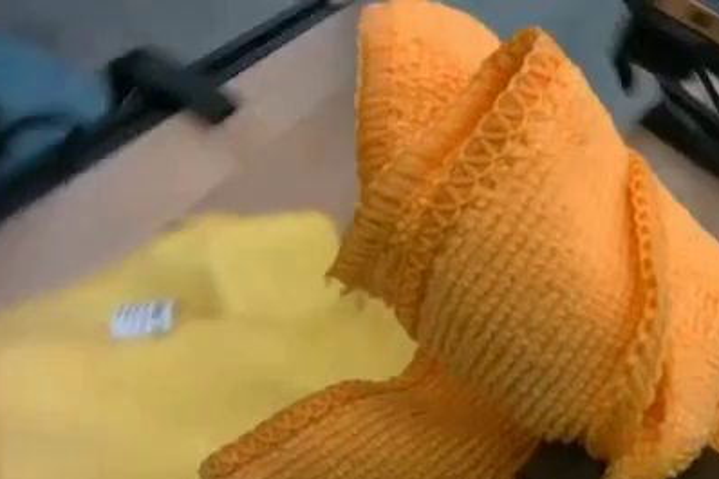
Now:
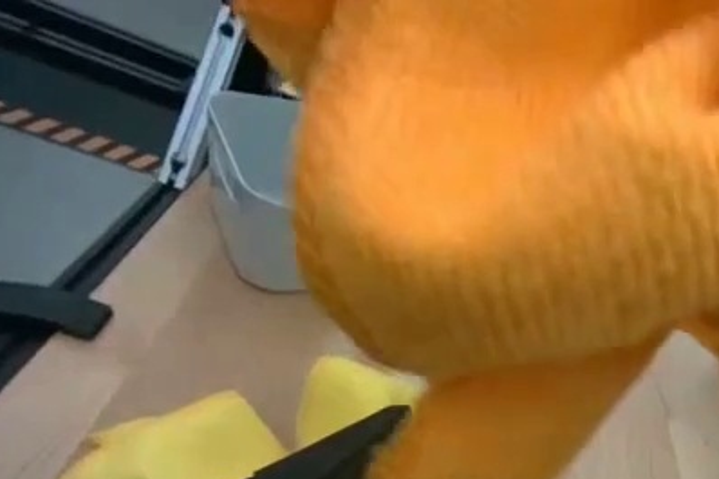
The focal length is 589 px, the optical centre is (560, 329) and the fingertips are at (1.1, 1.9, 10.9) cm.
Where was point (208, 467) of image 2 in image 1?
[272, 284]
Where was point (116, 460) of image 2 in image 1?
[191, 248]
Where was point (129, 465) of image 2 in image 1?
[201, 256]
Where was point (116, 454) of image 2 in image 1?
[192, 243]
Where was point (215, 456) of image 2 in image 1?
[282, 275]
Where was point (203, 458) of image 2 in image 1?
[269, 273]
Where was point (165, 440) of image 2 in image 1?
[239, 245]
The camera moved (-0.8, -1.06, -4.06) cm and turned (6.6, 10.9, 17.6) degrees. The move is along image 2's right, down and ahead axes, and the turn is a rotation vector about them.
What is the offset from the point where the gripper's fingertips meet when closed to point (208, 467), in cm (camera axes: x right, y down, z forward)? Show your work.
In image 1: (272, 284)
Lens distortion: small
Without the rotation = (272, 284) rotated by (-6.6, -10.9, -17.6) degrees = (127, 469)
Disparity in x = 127 - 208 = -81 px
Pixels from centre = 127 - 560 = -433 px
Depth = (focal length × move right - pixels from centre × move ahead) / disparity = (589 × (-0.8) - (-433) × (-4.06)) / (-81) = (-471.2 - 1757.98) / (-81) = -2229.18 / (-81) = 27.5 cm
Right of the camera ≈ -16.6 cm
Down from the camera ≈ 6.5 cm
Offset = (right, down, depth) - fingertips = (-16.6, 6.5, 27.5) - (1.1, 1.9, 10.9) = (-17.7, 4.6, 16.6) cm
Would closing now pinch that exact spot? no
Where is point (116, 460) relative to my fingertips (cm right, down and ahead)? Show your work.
In image 1: (191, 248)
Lens distortion: small
Without the rotation = (191, 248) rotated by (-6.6, -10.9, -17.6) degrees = (14, 461)
Disparity in x = 14 - 116 = -102 px
Pixels from centre = 14 - 560 = -546 px
Depth = (focal length × move right - pixels from centre × move ahead) / disparity = (589 × (-0.8) - (-546) × (-4.06)) / (-102) = (-471.2 - 2216.76) / (-102) = -2687.96 / (-102) = 26.4 cm
Right of the camera ≈ -20.2 cm
Down from the camera ≈ 6.0 cm
Offset = (right, down, depth) - fingertips = (-20.2, 6.0, 26.4) - (1.1, 1.9, 10.9) = (-21.3, 4.1, 15.5) cm
Would closing now pinch that exact spot? no
